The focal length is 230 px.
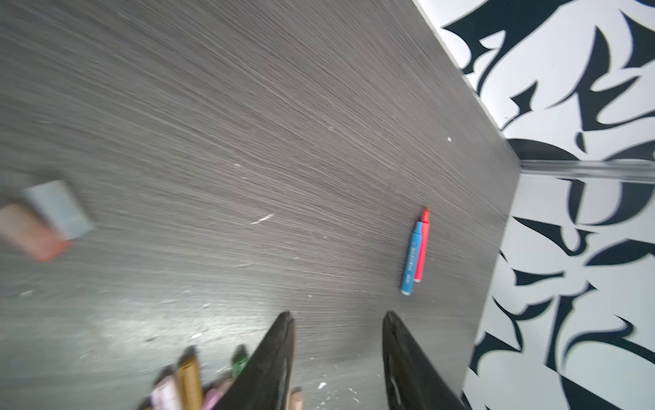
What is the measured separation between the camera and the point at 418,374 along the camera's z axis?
0.063 meters

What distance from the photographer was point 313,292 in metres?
0.287

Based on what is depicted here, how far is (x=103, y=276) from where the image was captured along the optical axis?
0.565ft

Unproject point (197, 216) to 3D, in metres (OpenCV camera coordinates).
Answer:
(-0.121, 0.016, 0.203)

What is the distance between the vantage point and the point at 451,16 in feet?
1.210

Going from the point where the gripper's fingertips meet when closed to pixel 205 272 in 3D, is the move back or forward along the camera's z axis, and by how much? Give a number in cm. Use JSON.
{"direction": "forward", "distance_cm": 11.7}

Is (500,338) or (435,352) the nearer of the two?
(435,352)

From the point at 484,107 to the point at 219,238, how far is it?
0.593 metres

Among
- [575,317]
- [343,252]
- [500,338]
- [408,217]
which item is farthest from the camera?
[500,338]

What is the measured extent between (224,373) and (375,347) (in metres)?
0.235

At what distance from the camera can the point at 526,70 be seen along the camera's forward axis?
41.4 cm

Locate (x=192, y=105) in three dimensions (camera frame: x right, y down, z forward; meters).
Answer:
(-0.118, -0.072, 0.192)

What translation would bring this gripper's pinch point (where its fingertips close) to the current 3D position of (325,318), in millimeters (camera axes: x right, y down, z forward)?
(-11, 100, 207)

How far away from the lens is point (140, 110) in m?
0.173

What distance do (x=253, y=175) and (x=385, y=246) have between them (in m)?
0.226

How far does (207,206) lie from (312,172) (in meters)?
0.113

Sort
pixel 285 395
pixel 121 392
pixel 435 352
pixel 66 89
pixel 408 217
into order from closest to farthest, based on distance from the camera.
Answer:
pixel 285 395 → pixel 66 89 → pixel 121 392 → pixel 408 217 → pixel 435 352

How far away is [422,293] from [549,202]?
499mm

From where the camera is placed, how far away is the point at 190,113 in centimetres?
19.2

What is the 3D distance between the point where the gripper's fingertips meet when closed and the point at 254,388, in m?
0.042

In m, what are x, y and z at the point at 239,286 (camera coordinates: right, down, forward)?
(-0.095, 0.085, 0.232)

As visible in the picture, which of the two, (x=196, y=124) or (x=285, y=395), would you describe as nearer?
(x=285, y=395)

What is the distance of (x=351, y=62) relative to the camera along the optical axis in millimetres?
279

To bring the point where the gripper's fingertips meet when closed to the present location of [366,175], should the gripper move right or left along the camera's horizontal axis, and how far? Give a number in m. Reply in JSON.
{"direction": "right", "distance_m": 0.045}

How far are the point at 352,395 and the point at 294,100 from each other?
1.328ft

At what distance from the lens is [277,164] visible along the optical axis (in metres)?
0.240
